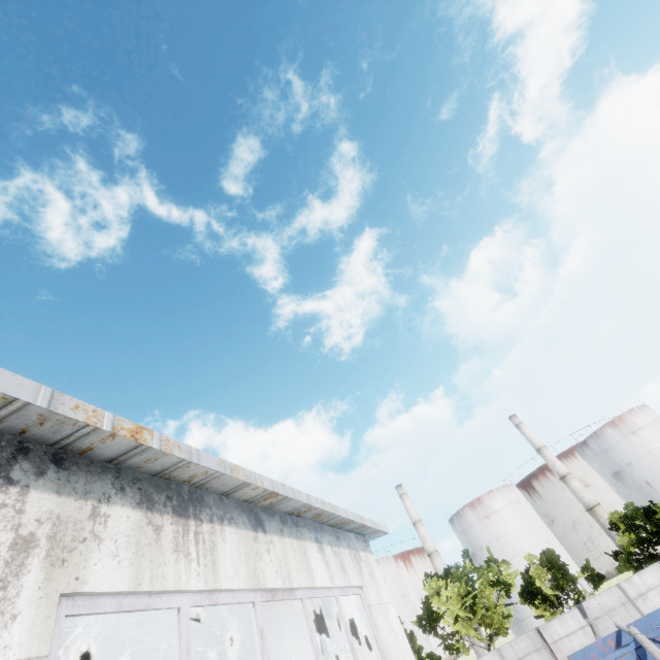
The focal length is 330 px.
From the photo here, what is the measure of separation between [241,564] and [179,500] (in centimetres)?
106

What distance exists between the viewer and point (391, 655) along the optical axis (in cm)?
558

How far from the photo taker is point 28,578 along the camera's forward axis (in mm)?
2037

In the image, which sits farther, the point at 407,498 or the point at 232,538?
the point at 407,498

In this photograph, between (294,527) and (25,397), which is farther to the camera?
(294,527)

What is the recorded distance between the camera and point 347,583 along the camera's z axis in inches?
223

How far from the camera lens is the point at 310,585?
468cm

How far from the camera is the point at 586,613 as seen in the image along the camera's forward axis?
2197 cm

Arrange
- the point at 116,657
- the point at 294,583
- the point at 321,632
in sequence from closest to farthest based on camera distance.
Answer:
the point at 294,583
the point at 321,632
the point at 116,657

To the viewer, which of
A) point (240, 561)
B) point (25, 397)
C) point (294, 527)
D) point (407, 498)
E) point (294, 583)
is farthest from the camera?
point (407, 498)

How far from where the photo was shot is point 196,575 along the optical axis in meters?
3.11

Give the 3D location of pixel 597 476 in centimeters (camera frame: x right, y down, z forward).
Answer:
(6178, 3393, 7619)

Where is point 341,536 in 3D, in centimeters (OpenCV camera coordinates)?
(24, 413, 659)

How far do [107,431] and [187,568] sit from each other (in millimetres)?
1526

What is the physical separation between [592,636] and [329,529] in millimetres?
27611

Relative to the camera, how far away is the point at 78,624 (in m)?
6.30

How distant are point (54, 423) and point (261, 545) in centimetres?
296

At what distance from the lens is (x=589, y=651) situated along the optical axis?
19.2 meters

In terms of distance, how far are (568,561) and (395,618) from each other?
58.6 metres

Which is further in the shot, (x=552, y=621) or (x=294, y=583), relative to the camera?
(x=552, y=621)

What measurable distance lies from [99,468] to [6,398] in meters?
1.04

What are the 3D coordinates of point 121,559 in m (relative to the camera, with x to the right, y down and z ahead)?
(-1.64, 1.80, 2.59)

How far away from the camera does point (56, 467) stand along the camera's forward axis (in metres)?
2.55
